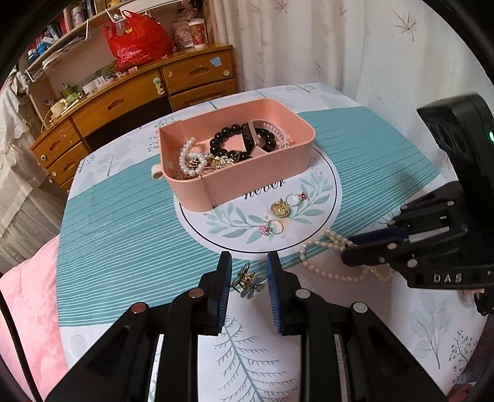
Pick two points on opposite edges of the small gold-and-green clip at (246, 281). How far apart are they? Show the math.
Actual span ≈ 2.4 cm
Opposite edges: (237, 272), (257, 292)
Span in the image = √((257 − 237)² + (292 − 272)²) = 28 px
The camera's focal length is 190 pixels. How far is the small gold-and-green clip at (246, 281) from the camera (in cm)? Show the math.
Depth = focal length × actual span ÷ span in the image = 190 × 2.4 ÷ 28 = 16.3 cm
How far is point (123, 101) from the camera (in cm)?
62.8
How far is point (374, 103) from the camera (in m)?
0.303
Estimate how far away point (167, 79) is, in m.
0.652
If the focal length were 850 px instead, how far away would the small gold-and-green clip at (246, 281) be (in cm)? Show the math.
Depth = focal length × actual span ÷ span in the image = 850 × 2.4 ÷ 28 = 72.9 cm
